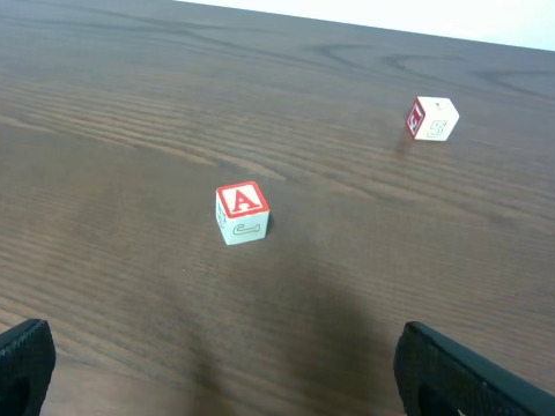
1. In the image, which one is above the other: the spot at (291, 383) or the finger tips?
the finger tips
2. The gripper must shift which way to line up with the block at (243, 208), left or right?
right
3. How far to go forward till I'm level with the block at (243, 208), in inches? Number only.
6.2
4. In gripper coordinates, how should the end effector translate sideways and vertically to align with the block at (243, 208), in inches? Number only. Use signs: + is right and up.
[0.6, -1.5]
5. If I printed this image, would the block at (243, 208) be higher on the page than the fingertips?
yes
